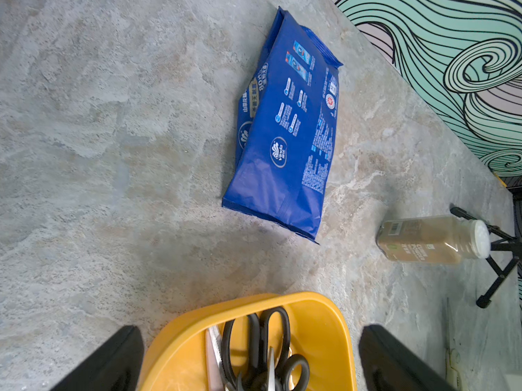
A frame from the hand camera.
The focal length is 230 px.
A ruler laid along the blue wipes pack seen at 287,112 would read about 212 mm.
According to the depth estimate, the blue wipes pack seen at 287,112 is 228 mm from the camera.
